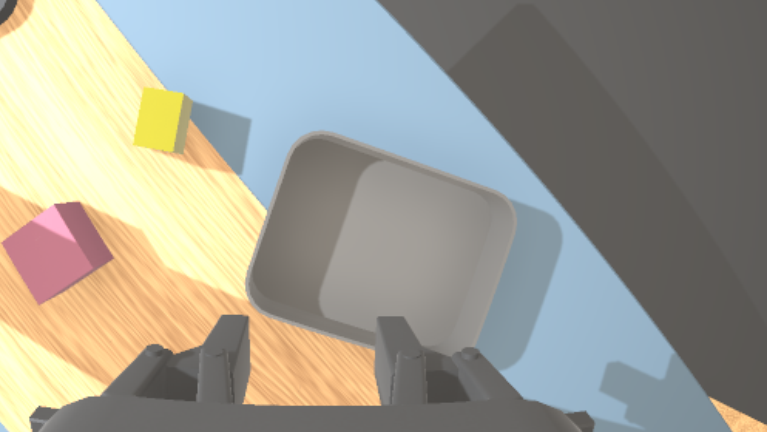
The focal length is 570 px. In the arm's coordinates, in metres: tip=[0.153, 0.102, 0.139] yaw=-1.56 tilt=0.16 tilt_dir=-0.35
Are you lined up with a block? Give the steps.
Block: pixel (162, 121)
Spot straight below the gripper: (296, 258)
Offset right in the picture ≈ -0.077 m
Offset up in the picture ≈ 0.081 m
Picture right, in the arm's axes = (cos(yaw), sin(yaw)) = (cos(-1.56), sin(-1.56)) = (0.011, -1.000)
Picture up, in the arm's axes = (-sin(yaw), cos(yaw)) = (1.000, 0.011)
Move = offset right × picture right + offset up × picture up = -0.077 × (0.011, -1.000) + 0.081 × (1.000, 0.011) = (0.080, 0.078) m
Goal = tip + move = (0.153, 0.102) + (0.080, 0.078) = (0.233, 0.180) m
Length of the move = √(0.080² + 0.078²) = 0.112 m
Lined up (within 0.02 m)? 0.112 ≥ 0.02, so no
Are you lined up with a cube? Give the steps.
Cube: pixel (56, 250)
Spot straight below the gripper: (296, 258)
Offset right in the picture ≈ -0.139 m
Offset up in the picture ≈ 0.007 m
Picture right, in the arm's axes = (cos(yaw), sin(yaw)) = (cos(-1.56), sin(-1.56)) = (0.011, -1.000)
Picture up, in the arm's axes = (-sin(yaw), cos(yaw)) = (1.000, 0.011)
Move = offset right × picture right + offset up × picture up = -0.139 × (0.011, -1.000) + 0.007 × (1.000, 0.011) = (0.005, 0.139) m
Goal = tip + move = (0.153, 0.102) + (0.005, 0.139) = (0.158, 0.241) m
Length of the move = √(0.005² + 0.139²) = 0.139 m
Lined up (within 0.02 m)? 0.139 ≥ 0.02, so no
